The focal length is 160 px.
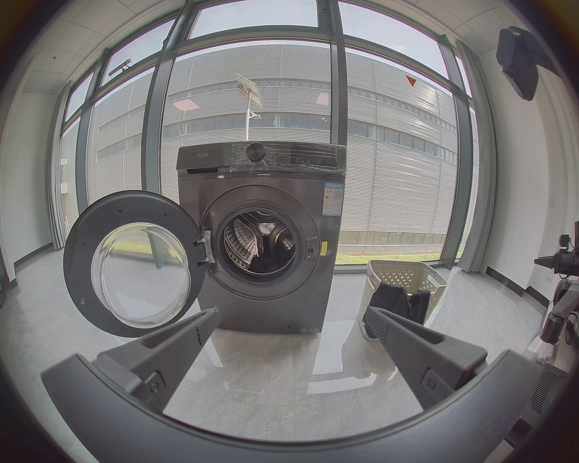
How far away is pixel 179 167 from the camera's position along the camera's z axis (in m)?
0.458

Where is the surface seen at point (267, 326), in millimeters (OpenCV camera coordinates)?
(-102, 458, 672)

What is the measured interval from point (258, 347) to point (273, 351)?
0.239 feet

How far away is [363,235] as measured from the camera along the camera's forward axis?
126.5cm

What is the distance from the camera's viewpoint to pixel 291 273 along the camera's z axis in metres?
0.594

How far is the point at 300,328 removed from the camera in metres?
0.680

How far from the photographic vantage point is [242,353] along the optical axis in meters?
0.583

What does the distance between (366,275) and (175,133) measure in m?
2.034

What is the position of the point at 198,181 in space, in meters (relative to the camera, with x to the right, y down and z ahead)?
(-0.314, -0.173, 0.484)

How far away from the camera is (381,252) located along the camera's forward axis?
4.349 feet

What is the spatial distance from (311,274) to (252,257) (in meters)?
0.300

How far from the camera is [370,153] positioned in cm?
105.2

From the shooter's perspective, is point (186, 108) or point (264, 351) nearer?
point (264, 351)

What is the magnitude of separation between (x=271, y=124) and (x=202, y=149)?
76.6 cm

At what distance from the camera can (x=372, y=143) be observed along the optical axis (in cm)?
102.8

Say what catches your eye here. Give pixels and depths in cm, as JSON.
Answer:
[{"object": "grey front-loading washing machine", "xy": [265, 180], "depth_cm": 48.8}]

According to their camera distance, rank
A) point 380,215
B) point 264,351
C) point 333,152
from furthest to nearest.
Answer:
point 380,215
point 264,351
point 333,152

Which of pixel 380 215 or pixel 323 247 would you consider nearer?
pixel 323 247
